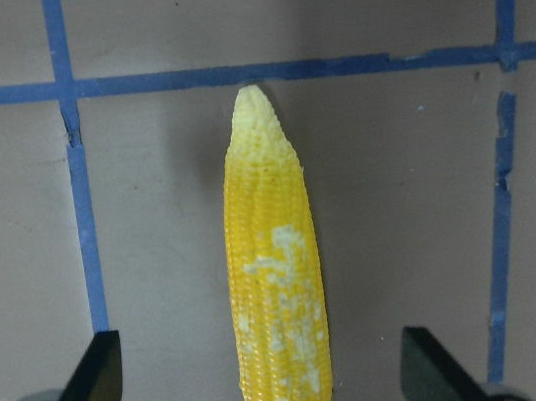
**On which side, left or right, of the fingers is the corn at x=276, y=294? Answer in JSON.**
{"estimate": "right"}

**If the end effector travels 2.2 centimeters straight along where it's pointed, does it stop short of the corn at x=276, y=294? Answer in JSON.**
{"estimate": true}

